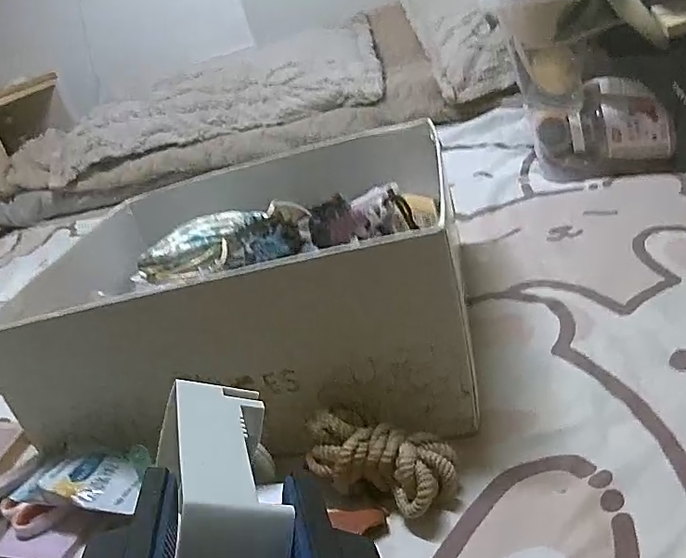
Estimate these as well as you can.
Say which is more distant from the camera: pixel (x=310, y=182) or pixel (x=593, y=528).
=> pixel (x=310, y=182)
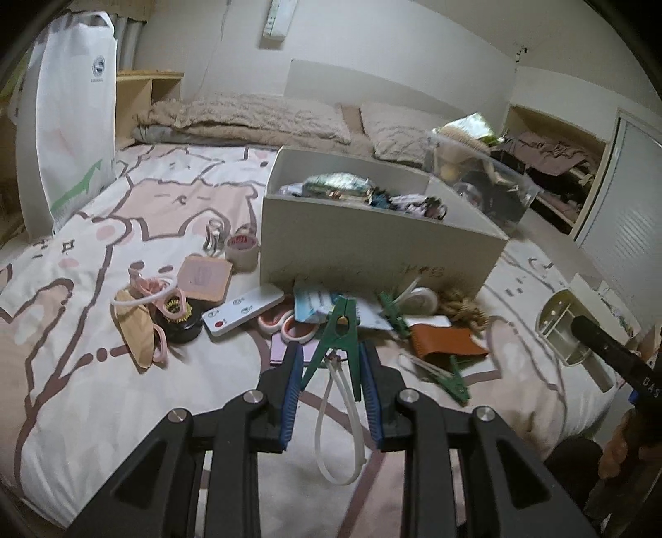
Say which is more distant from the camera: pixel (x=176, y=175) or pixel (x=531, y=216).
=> pixel (x=531, y=216)
